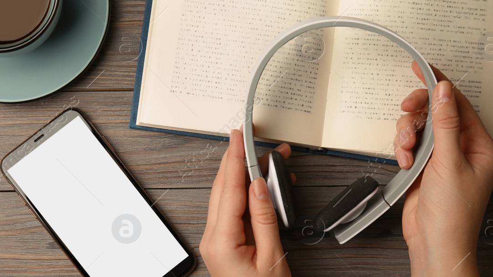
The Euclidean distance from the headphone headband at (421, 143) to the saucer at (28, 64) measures 29.9 cm.
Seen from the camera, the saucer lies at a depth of 40.0 cm.
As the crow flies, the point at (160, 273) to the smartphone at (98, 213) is 6.8 cm.
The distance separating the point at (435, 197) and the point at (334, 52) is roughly 13.3 cm.
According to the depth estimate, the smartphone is 42.5 cm from the camera.
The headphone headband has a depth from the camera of 38.7 cm.
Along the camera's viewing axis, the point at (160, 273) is 42.0 cm out.
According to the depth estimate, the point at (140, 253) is 42.2 cm from the camera.
